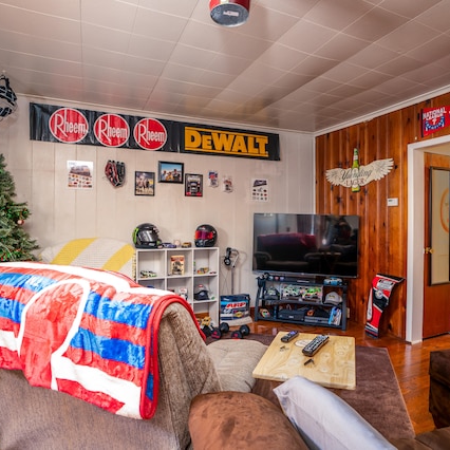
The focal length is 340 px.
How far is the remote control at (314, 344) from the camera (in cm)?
213.8
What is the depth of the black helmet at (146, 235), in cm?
378.7
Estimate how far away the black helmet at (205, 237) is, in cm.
409.0
